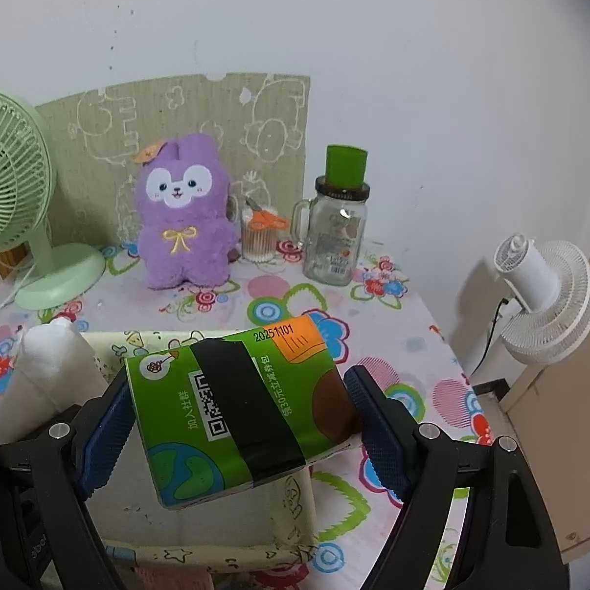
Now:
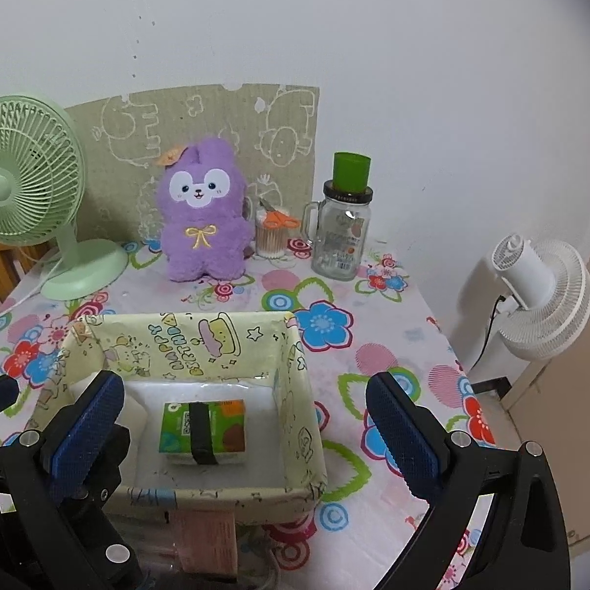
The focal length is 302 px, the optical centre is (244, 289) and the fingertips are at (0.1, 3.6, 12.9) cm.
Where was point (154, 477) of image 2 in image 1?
[124, 514]
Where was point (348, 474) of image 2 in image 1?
[344, 510]
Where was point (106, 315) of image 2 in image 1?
[74, 330]
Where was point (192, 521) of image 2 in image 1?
[162, 579]
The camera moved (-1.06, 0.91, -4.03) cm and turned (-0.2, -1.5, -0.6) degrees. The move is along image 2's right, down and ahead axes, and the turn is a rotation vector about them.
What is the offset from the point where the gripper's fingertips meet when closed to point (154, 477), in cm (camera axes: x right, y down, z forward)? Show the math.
Match in image 1: (124, 514)
Lens distortion: too large to triangulate
Depth by eye ≈ 21.4 cm
Right of the camera ≈ -7.7 cm
Down from the camera ≈ 16.1 cm
From the fingertips = (right, down, depth) − fingertips = (-7.7, 16.1, 21.4) − (0.1, 3.6, 12.9) = (-7.8, 12.5, 8.5) cm
Is that point where the fingertips would close? no
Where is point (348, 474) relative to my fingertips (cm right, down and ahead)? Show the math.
Match in image 1: (344, 510)
Lens distortion: too large to triangulate
Depth by eye ≈ 21.8 cm
Right of the camera ≈ 9.1 cm
Down from the camera ≈ 16.4 cm
From the fingertips = (right, down, depth) − fingertips = (9.1, 16.4, 21.8) − (0.1, 3.6, 12.9) = (9.0, 12.8, 8.9) cm
Is that point where the fingertips would close? no
